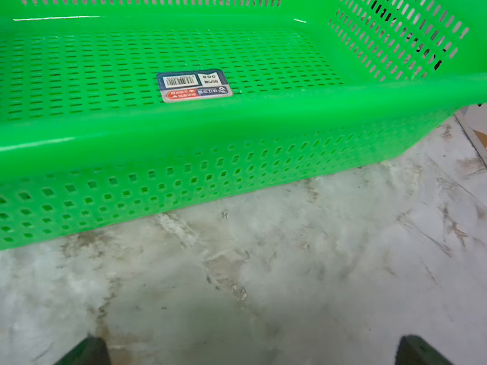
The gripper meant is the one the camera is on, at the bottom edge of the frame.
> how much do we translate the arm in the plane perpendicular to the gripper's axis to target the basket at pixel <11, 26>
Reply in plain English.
Just 7.9in left and 3.2in up.
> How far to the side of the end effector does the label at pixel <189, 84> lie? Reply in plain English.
Approximately 2.1in left.
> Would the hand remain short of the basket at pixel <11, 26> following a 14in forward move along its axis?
no
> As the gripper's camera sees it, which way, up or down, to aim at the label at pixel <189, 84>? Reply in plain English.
Needs to go up.
